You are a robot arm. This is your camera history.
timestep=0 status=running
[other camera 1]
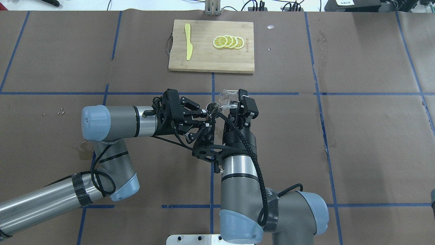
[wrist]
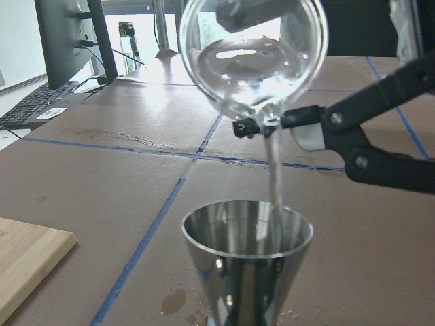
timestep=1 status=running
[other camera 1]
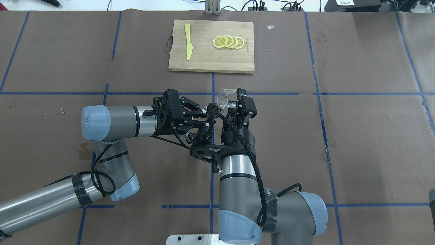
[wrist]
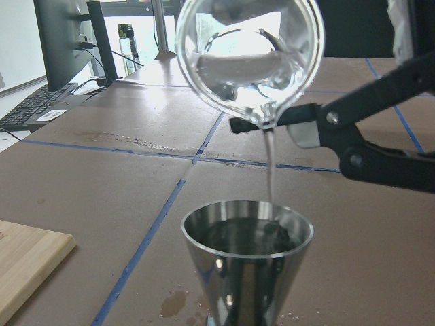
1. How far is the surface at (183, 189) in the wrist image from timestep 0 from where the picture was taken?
49.8 centimeters
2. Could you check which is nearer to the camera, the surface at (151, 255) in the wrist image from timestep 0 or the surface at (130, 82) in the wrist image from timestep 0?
the surface at (151, 255) in the wrist image from timestep 0
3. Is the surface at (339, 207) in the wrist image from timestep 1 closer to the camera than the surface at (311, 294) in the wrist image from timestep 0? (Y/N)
N
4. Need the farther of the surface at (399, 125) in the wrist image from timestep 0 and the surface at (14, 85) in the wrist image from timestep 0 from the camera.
the surface at (14, 85) in the wrist image from timestep 0
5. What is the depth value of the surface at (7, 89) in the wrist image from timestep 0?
129.2 centimeters
